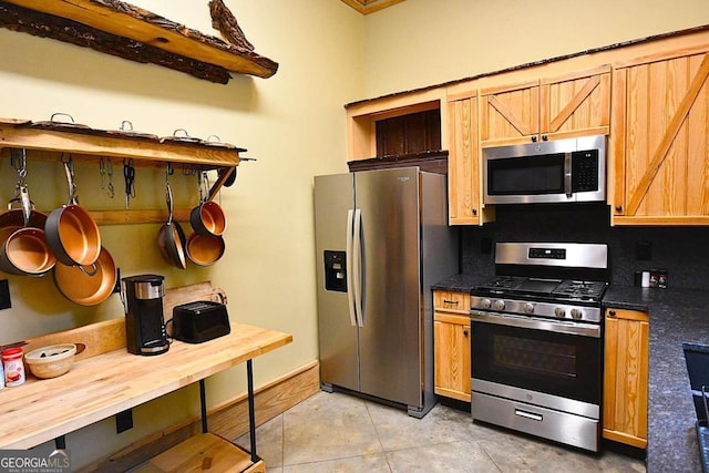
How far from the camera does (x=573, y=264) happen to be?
8.95ft

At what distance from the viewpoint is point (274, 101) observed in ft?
9.29

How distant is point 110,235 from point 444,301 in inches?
80.7

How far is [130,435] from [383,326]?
63.8 inches

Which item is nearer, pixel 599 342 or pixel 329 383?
pixel 599 342

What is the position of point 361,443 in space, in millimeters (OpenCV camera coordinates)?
(45, 1287, 2484)

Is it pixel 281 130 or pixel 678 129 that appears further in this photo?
pixel 281 130

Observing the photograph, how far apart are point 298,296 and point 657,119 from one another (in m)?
2.51

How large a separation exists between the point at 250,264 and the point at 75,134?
4.36 feet

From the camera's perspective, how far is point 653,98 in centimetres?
221

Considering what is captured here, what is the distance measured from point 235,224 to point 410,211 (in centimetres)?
114

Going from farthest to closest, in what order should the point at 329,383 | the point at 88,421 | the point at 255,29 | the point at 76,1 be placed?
the point at 329,383
the point at 255,29
the point at 76,1
the point at 88,421

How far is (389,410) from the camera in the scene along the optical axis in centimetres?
288

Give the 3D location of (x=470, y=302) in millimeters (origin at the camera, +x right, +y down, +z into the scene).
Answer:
(764, 438, 2639)

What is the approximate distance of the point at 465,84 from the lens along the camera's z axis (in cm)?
281

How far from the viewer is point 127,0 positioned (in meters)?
2.02

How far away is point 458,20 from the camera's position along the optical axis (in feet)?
10.6

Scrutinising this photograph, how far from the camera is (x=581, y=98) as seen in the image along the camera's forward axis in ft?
7.83

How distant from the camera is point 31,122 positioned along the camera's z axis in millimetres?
1383

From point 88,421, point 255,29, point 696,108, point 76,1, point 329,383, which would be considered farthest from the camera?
point 329,383

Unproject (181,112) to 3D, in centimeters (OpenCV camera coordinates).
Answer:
(-99, -71, 228)

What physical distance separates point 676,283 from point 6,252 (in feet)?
11.3

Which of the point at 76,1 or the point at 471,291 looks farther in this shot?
the point at 471,291
